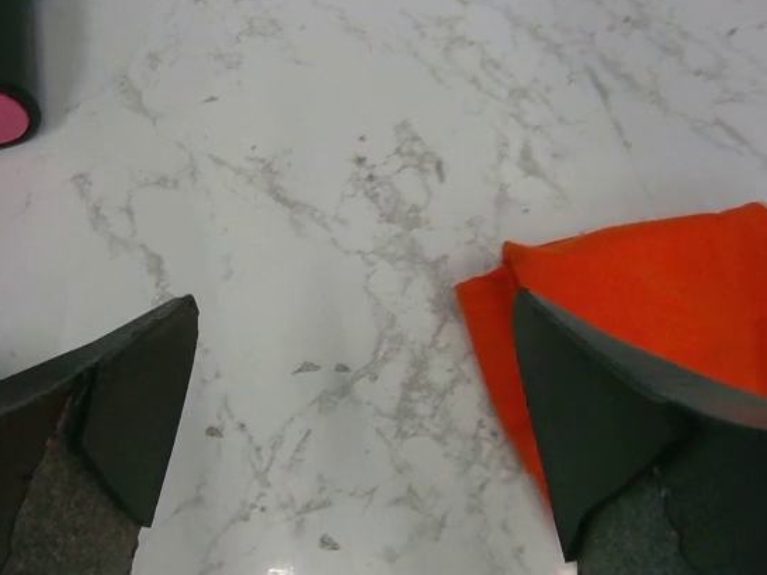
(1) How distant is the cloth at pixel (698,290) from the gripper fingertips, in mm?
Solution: About 233 mm
